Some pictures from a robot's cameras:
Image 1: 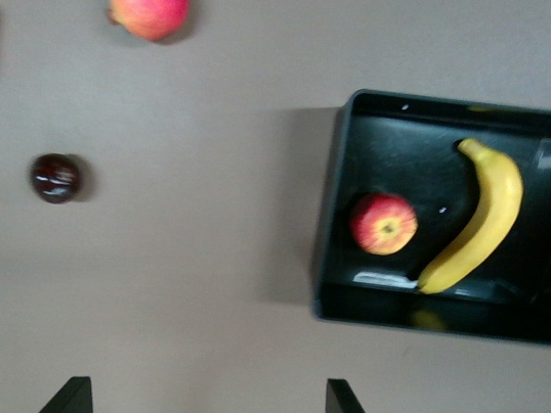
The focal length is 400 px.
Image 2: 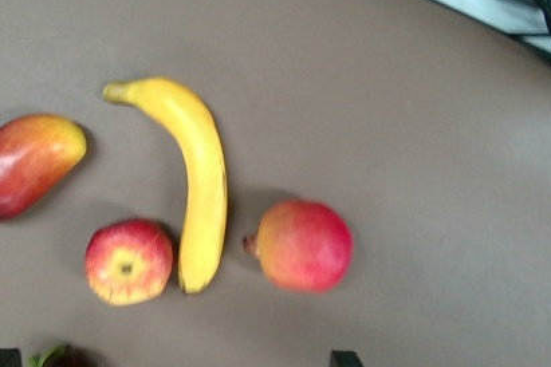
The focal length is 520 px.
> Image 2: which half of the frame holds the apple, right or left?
left
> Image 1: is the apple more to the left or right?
right
